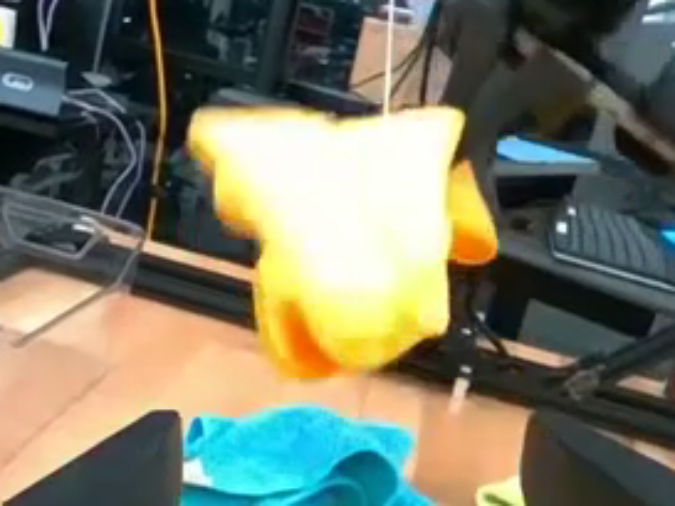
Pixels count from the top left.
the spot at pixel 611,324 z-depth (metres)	1.01
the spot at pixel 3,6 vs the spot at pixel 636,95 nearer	spot at pixel 636,95
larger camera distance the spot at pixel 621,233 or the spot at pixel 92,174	spot at pixel 92,174
